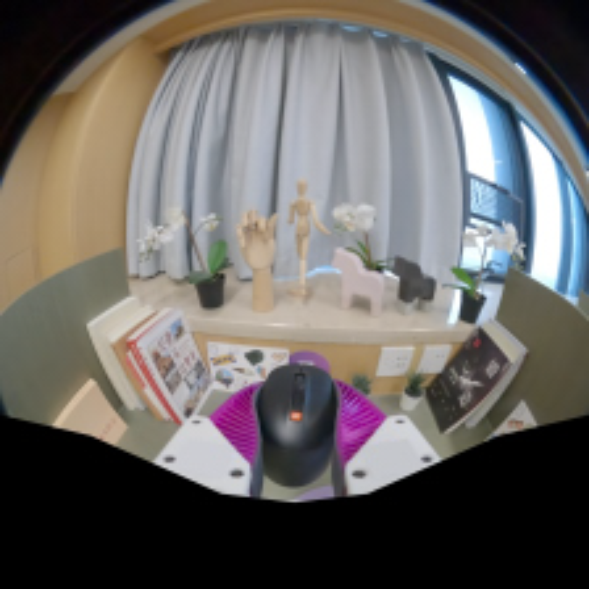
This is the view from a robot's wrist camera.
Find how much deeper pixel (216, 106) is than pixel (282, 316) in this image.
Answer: 0.09 metres
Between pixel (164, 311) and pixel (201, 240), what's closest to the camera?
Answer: pixel (164, 311)
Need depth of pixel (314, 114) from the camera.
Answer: 0.67 metres
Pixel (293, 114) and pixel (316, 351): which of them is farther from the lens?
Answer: pixel (293, 114)
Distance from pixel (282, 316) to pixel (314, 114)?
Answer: 0.75 metres
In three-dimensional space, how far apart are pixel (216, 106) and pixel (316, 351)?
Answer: 0.97 metres
